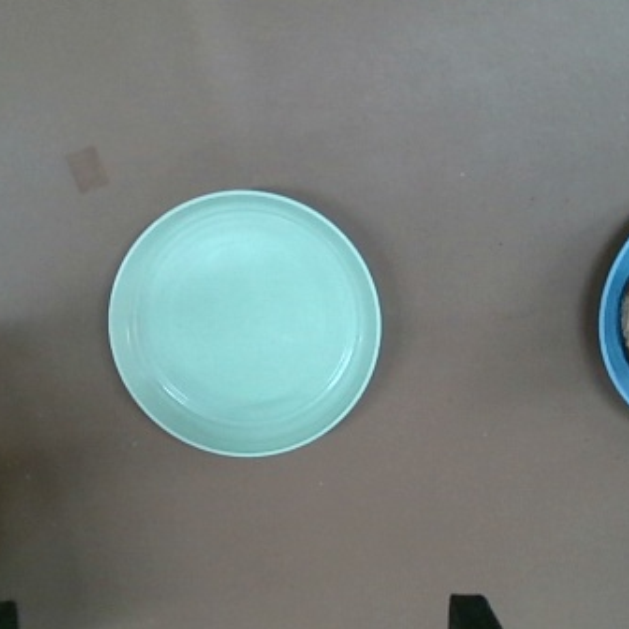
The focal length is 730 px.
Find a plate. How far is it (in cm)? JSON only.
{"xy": [244, 307], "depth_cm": 54.4}
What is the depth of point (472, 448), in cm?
57.5
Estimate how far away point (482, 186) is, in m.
0.528
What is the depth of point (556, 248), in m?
0.537
